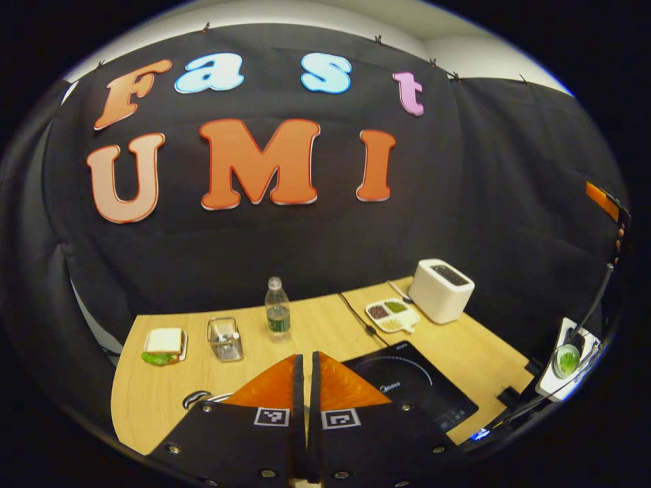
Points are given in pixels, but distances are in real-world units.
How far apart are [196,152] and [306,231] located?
16.69 inches

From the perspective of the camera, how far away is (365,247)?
31.09 inches

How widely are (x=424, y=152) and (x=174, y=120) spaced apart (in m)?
0.823

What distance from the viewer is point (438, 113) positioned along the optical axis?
2.079ft

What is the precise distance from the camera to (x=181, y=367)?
366mm

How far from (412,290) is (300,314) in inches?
14.97

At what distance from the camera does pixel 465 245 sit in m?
0.860

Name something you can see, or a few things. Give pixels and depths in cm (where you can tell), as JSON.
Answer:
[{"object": "wooden table", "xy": [169, 386], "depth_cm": 29.6}, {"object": "white toaster", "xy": [440, 291], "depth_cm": 52.5}, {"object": "pot", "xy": [198, 399]}, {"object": "sandwich", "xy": [163, 343], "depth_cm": 37.9}, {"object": "clear container", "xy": [224, 338]}, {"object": "black induction cooktop", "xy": [414, 382], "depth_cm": 33.2}]

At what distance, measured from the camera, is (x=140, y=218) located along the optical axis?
465mm

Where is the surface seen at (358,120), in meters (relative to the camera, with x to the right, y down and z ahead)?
(0.108, -0.421, 0.555)

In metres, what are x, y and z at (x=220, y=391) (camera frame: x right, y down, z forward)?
(-0.221, 0.368, 0.327)

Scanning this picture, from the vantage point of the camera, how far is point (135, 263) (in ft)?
1.692

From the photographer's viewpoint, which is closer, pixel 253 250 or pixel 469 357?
pixel 469 357

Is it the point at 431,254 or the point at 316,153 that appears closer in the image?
the point at 316,153

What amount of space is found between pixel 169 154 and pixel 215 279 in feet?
1.551

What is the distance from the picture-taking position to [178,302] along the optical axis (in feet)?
2.100

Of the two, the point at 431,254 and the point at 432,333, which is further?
the point at 431,254

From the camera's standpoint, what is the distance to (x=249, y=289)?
71.5 cm
